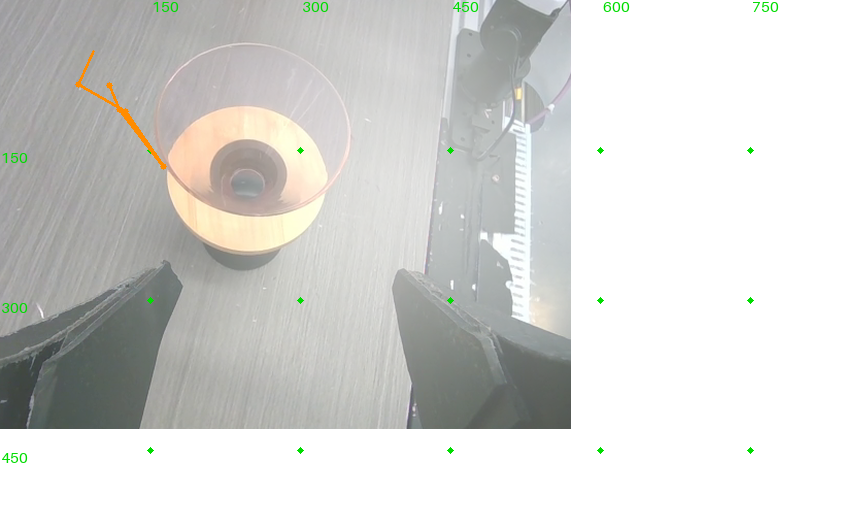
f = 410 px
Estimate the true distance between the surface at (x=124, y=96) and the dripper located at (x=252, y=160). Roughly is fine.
around 243 millimetres
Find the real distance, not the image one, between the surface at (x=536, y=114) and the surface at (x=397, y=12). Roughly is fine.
around 245 millimetres
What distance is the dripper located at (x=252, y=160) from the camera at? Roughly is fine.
around 322 millimetres
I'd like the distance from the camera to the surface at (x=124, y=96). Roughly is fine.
around 477 millimetres
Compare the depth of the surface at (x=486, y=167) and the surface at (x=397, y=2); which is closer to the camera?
the surface at (x=486, y=167)
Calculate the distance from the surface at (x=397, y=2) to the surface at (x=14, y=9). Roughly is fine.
around 504 millimetres
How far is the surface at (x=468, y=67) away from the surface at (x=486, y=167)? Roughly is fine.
around 136 millimetres
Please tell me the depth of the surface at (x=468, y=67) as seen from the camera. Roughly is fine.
around 533 millimetres
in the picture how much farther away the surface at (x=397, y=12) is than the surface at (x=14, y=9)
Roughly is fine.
around 93 millimetres
